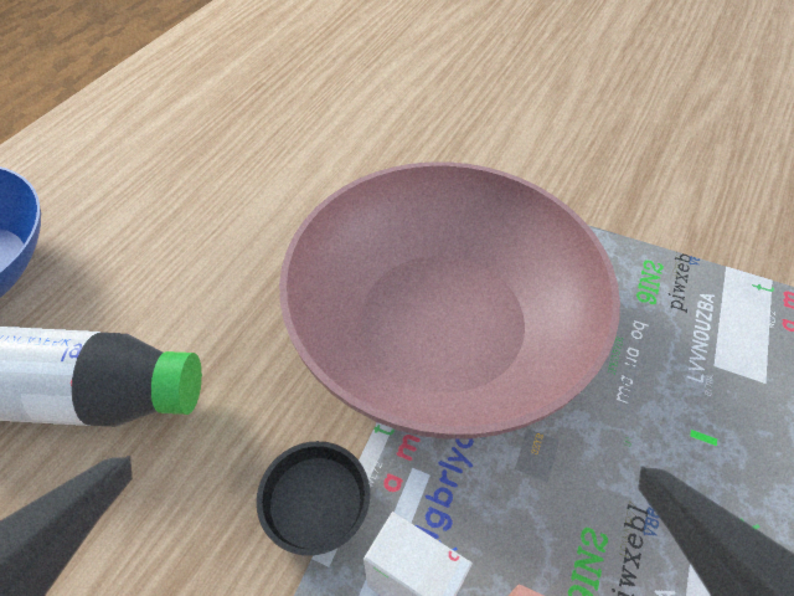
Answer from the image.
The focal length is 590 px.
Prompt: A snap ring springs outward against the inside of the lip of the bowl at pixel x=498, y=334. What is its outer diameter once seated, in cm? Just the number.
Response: 16.3

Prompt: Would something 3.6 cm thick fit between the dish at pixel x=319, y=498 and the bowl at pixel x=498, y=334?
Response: no

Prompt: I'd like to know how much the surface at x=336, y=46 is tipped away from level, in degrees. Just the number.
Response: 0

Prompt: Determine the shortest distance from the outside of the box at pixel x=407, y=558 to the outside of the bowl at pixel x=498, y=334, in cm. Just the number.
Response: 3.8

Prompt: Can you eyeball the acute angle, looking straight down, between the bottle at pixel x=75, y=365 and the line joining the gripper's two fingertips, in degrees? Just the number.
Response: 2

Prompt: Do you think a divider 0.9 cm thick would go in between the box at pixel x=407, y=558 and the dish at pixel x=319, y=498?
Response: yes

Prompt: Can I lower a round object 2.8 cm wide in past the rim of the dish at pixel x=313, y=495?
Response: yes

